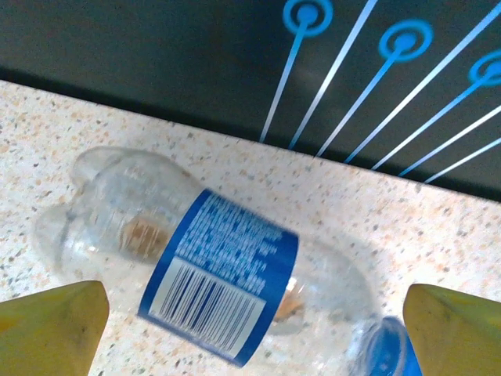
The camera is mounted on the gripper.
Input: Which direction, right or left, would a robot push the blue cap near (390,356) to get it to the bottle near (162,277)?
Output: left
Input: Across the image, toward the label near (216,286), which way does the blue cap near (390,356) need to go? Left or right?
Output: left
Input: In the image, does the bottle near (162,277) appear up or down from the blue cap near (390,356)?
Output: up
Input: To put the label near (216,286) at the blue cap near (390,356), which way in the frame must it move? Answer with up or down.
Output: down
